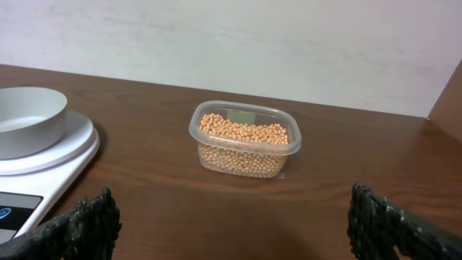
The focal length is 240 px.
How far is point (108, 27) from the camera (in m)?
0.535
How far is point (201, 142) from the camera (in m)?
0.309
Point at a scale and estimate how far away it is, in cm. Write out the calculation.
Location: (37, 175)
Endpoints: (17, 158), (61, 195)
Size in the image = √((61 - 17)² + (195 - 158)²) = 57 px
Physical size ≈ 6.7 cm
Depth = focal length · physical size / size in the image = 240 · 6.7 / 57 = 28.2 cm
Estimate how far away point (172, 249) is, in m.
0.244
